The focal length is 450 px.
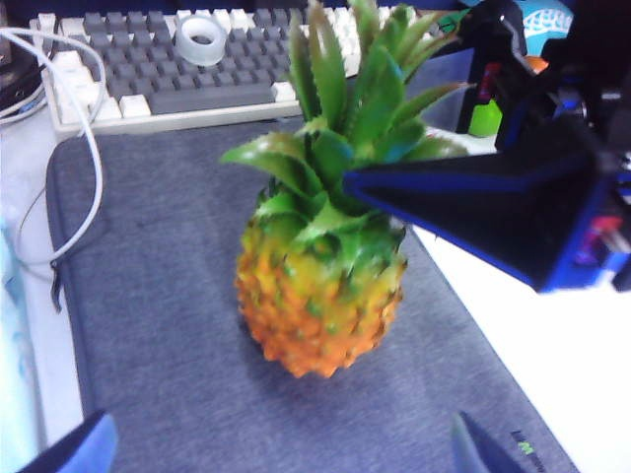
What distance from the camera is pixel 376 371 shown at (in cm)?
30.9

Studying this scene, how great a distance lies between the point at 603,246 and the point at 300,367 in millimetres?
177

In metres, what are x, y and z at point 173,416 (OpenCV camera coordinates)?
(-0.087, 0.103, 0.259)

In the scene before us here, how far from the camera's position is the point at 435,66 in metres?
0.219

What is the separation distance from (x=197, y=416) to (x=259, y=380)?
42mm

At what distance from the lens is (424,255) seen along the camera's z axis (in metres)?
0.387

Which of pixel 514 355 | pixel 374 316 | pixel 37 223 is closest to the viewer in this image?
pixel 374 316

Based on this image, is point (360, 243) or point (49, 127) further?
point (49, 127)

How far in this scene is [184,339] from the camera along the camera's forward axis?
0.951 feet

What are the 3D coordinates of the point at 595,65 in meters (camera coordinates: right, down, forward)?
(0.112, -0.071, 0.186)

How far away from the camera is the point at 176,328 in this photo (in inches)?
11.54

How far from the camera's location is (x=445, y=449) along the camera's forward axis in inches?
11.29

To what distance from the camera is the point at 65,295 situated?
0.297m

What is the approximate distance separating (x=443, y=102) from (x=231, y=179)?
20.5 centimetres

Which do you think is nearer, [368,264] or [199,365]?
[368,264]

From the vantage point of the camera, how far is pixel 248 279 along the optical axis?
9.68 inches

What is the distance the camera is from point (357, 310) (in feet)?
0.750

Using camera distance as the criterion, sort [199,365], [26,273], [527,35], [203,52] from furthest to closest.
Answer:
[527,35], [203,52], [26,273], [199,365]

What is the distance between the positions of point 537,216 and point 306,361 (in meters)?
0.152

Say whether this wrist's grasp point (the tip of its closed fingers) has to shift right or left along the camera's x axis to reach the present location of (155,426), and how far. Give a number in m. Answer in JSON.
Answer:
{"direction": "left", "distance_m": 0.086}

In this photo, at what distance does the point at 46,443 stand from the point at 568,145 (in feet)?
0.964

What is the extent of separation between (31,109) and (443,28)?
45.5cm

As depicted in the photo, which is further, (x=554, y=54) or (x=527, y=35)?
(x=527, y=35)

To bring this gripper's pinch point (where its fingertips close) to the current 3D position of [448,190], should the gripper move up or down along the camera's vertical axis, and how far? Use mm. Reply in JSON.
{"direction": "up", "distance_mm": 56}

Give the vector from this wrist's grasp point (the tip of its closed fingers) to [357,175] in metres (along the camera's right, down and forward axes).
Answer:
(0.022, -0.062, 0.077)

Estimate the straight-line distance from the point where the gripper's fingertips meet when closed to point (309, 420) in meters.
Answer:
0.197

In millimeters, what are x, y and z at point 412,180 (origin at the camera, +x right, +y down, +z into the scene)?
(33, -21, 168)
